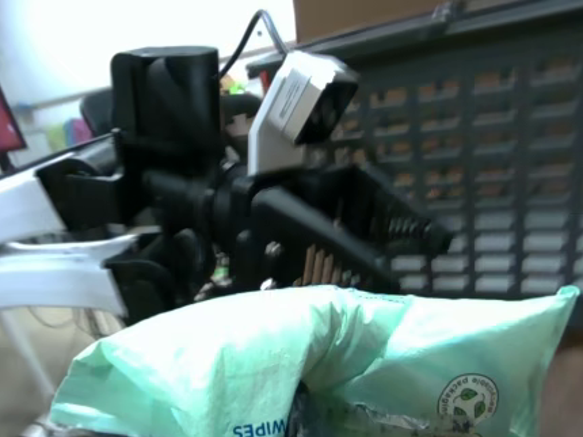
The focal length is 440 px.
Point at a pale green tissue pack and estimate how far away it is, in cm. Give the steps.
Pixel: (422, 368)
Opposite edges: (60, 387), (540, 387)
Span in pixels = 540 - 60 = 480 px
True span ~ 10.0 cm
Distance = focal length * true span / span in pixels = 440 * 10.0 / 480 = 9.2 cm
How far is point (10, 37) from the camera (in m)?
2.847
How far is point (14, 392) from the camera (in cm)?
165.6
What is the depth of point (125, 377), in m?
0.077
